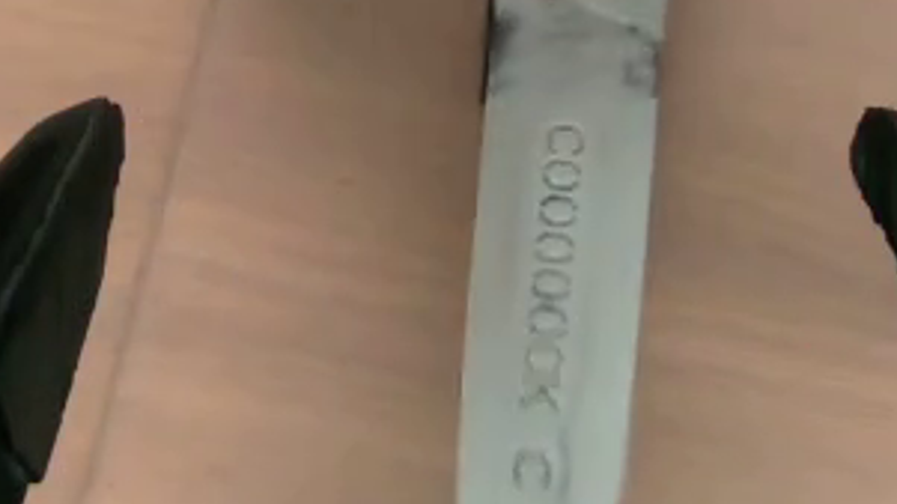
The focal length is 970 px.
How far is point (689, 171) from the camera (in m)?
0.247
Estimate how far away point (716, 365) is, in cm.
23.8
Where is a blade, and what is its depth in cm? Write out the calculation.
Position in the image: (558, 260)
Edge pixels: (484, 124), (653, 144)
Size in the image = sqrt((653 - 484)**2 + (144 - 124)**2) = 170 px
Physical size ~ 4.2 cm
Depth = focal length * physical size / size in the image = 970 * 4.2 / 170 = 24.0 cm
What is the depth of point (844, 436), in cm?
23.4
